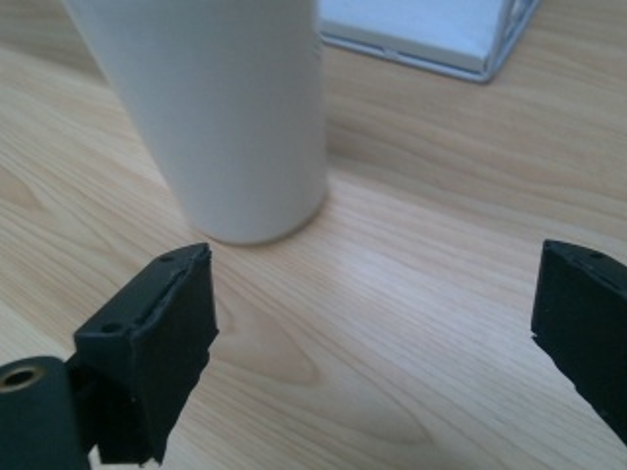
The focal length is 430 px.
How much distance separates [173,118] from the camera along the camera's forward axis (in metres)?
0.13

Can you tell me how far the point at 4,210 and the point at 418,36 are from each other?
8.97 inches

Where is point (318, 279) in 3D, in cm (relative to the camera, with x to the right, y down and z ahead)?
(0.2, 1.7, 16.7)

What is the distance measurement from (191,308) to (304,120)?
0.276 ft

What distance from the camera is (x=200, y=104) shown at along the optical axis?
12.4 cm

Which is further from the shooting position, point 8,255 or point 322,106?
point 8,255

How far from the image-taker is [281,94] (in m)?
0.13

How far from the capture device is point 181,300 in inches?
3.04

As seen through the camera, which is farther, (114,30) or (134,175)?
(134,175)

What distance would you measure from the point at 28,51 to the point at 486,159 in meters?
0.30

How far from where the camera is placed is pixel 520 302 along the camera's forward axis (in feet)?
0.50

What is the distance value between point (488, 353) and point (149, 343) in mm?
116

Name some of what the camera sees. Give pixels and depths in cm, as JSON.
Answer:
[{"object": "rack", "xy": [432, 34], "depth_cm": 23.7}]

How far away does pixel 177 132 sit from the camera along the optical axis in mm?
133

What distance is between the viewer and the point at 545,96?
0.22 meters

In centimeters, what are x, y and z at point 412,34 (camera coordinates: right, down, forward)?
(5.6, -11.4, 23.8)

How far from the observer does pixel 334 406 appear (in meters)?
0.14

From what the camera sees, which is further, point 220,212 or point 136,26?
point 220,212
